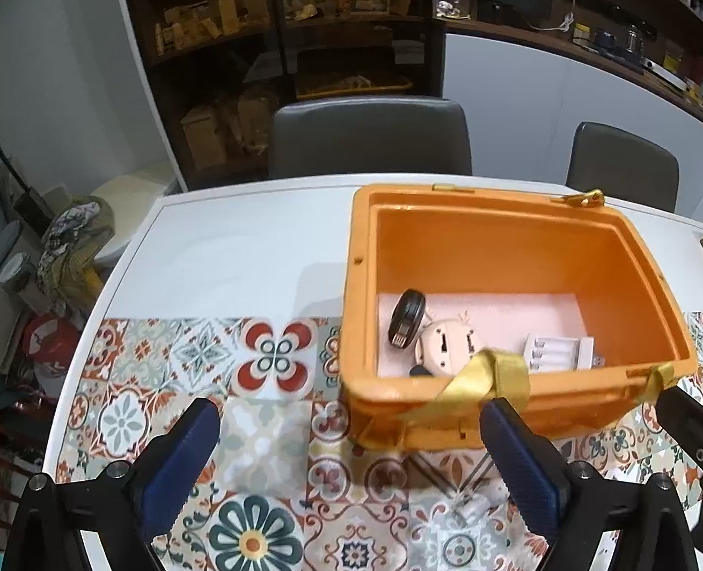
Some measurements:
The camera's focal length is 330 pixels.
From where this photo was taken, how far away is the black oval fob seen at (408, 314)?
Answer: It's roughly 29.6cm from the lens.
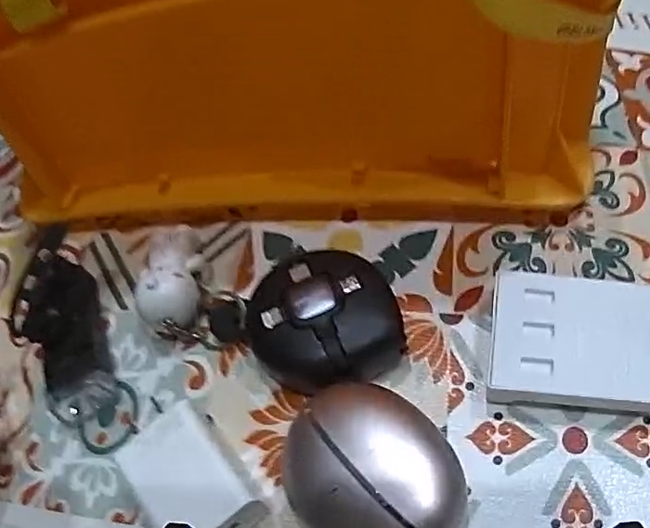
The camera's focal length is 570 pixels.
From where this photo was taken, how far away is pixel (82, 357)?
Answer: It's roughly 21.5cm from the lens.
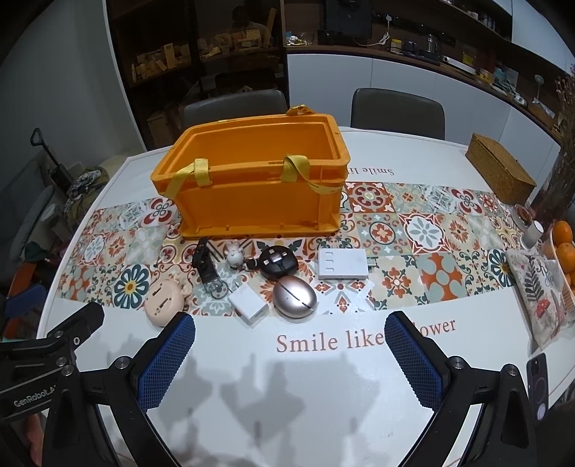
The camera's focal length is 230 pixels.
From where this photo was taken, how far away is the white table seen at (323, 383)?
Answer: It's roughly 23.9cm from the lens.
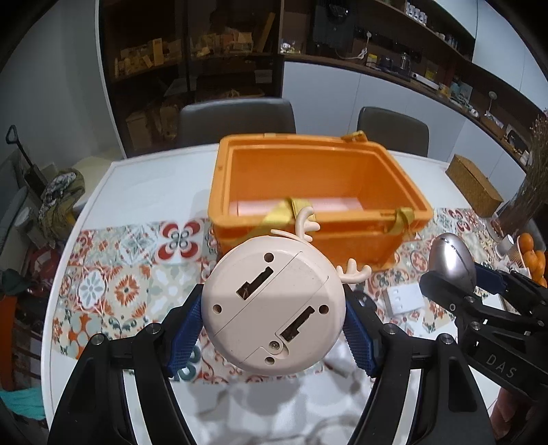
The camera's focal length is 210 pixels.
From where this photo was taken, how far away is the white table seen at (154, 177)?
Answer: It's roughly 47.3cm from the lens.
